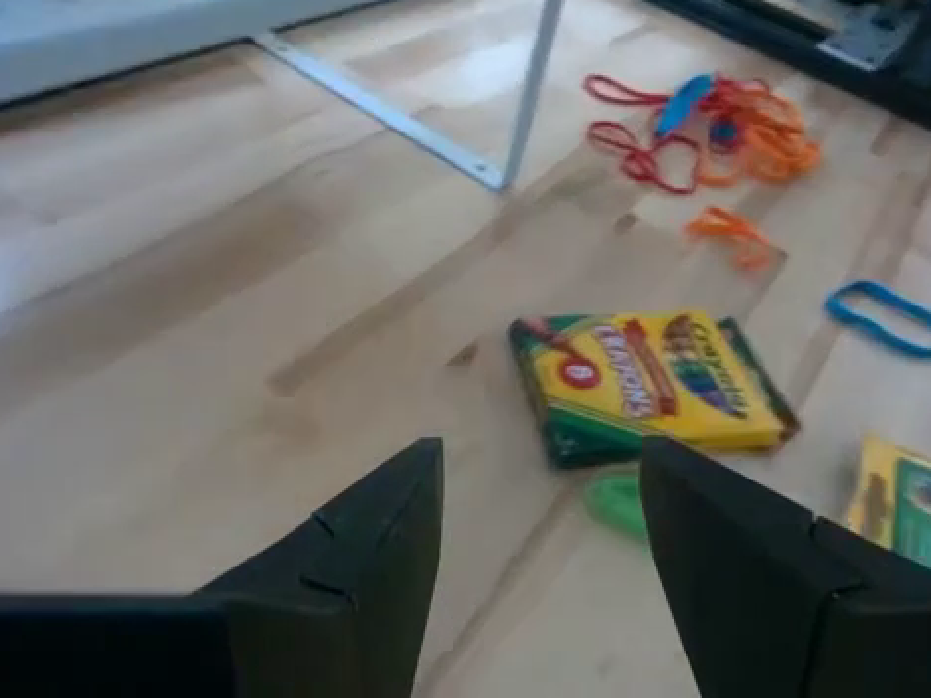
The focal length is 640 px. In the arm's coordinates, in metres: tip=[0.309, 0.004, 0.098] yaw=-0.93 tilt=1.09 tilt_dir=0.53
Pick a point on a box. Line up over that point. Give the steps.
Box: at (635, 374)
Spot straight below the gripper: (449, 657)
Error right in the picture ~ 0.071 m
Error up in the picture ~ 0.110 m
Picture right, in the arm's axes = (cos(yaw), sin(yaw)) = (cos(-0.93), sin(-0.93)) = (0.598, -0.802)
Picture up, in the arm's axes = (-sin(yaw), cos(yaw)) = (0.802, 0.598)
Move = error right * picture right + error up * picture up = 0.071 * (0.598, -0.802) + 0.110 * (0.802, 0.598) = (0.131, 0.009) m
Target = tip + move = (0.309, 0.004) + (0.131, 0.009) = (0.440, 0.013) m
Distance to move = sqrt(0.131**2 + 0.009**2) = 0.131 m
Lined up to begin with (within 0.02 m)? 0.131 >= 0.02, so no
